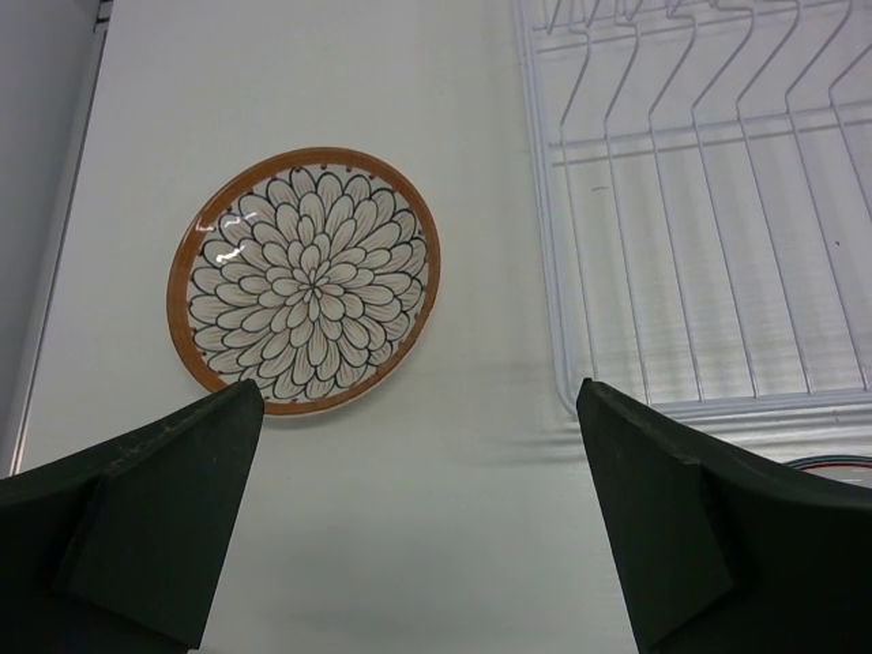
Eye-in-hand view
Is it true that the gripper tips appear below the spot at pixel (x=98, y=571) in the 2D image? no
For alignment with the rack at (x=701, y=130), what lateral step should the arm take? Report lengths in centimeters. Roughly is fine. 20 to the right
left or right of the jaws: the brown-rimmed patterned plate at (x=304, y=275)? left
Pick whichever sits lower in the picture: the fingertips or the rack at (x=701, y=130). the fingertips
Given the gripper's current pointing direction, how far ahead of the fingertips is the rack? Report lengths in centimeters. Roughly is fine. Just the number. 28
